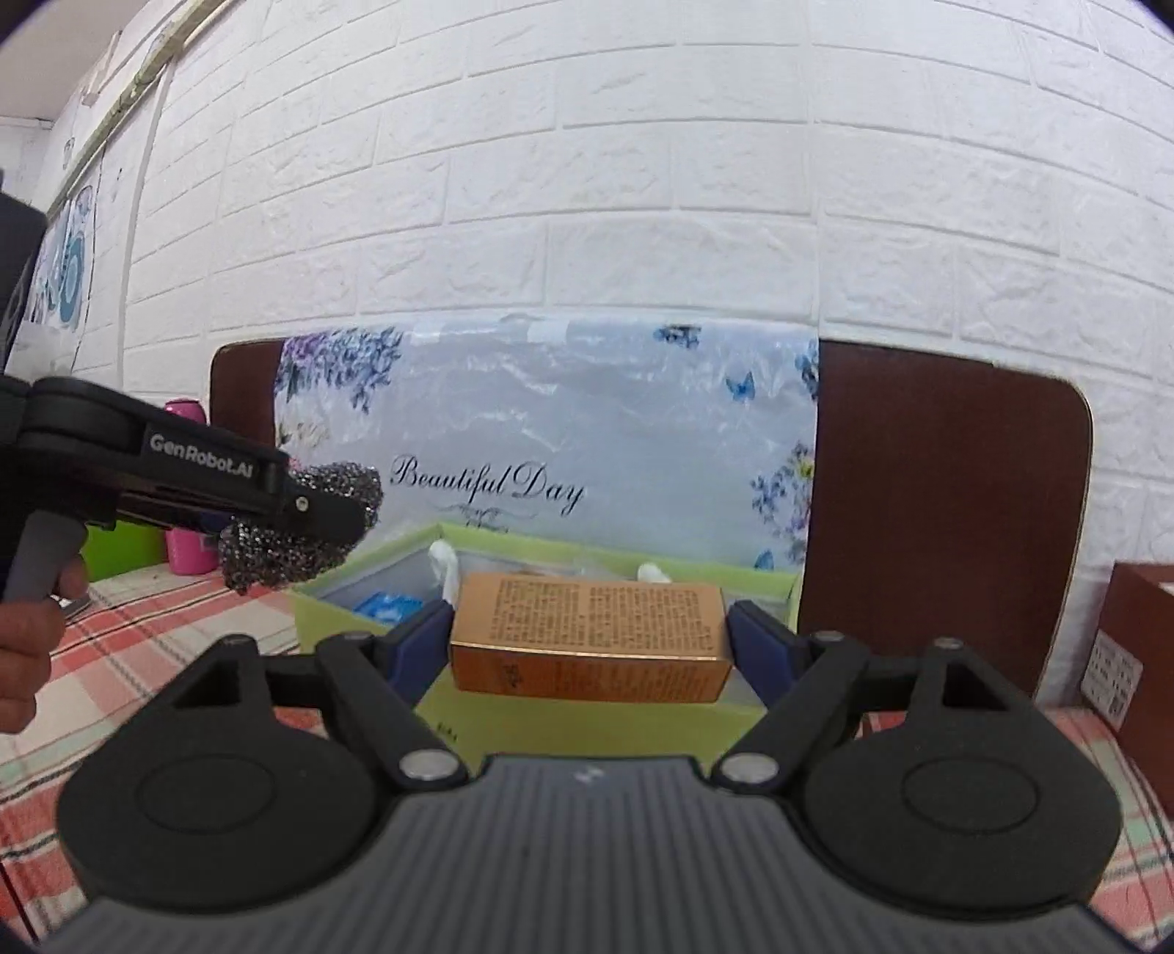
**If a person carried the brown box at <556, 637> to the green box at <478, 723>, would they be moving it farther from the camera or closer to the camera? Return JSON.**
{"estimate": "farther"}

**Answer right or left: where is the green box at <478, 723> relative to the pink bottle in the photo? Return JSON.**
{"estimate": "right"}

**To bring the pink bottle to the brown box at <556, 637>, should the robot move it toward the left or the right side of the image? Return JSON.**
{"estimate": "right"}

